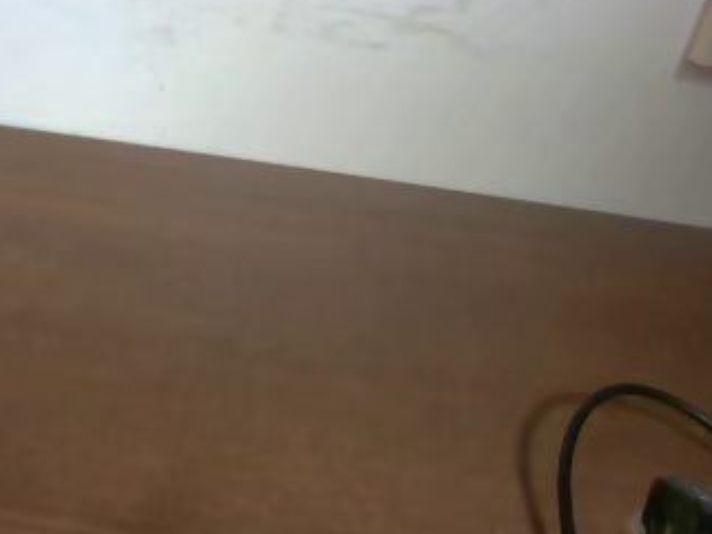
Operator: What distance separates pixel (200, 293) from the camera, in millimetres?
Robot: around 435 millimetres
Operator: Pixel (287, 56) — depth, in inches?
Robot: around 23.1 inches
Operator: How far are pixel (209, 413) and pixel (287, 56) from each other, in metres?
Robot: around 0.343 metres
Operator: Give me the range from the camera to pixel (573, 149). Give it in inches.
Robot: around 25.6 inches
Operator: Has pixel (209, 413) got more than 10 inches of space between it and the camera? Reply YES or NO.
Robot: YES
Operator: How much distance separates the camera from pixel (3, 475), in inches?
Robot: around 11.4 inches
